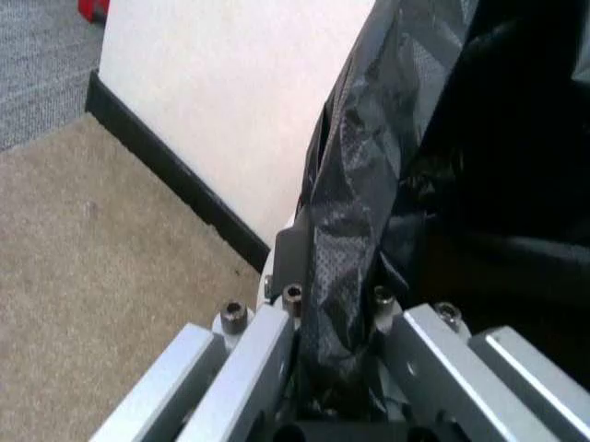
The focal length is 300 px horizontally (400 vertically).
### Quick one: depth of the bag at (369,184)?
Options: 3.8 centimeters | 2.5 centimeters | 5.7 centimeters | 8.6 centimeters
8.6 centimeters

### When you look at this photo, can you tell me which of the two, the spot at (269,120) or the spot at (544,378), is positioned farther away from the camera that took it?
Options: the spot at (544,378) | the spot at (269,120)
the spot at (269,120)

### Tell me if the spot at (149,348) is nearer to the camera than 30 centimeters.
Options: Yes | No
No

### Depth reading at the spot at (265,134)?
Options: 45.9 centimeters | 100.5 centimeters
45.9 centimeters

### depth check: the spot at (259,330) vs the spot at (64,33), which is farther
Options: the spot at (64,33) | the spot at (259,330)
the spot at (64,33)

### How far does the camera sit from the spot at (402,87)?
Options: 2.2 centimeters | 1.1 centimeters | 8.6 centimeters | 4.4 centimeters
8.6 centimeters

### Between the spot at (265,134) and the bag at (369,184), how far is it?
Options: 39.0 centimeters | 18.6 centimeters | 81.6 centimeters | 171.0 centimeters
39.0 centimeters

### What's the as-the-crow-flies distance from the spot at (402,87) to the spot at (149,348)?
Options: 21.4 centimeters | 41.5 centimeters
41.5 centimeters

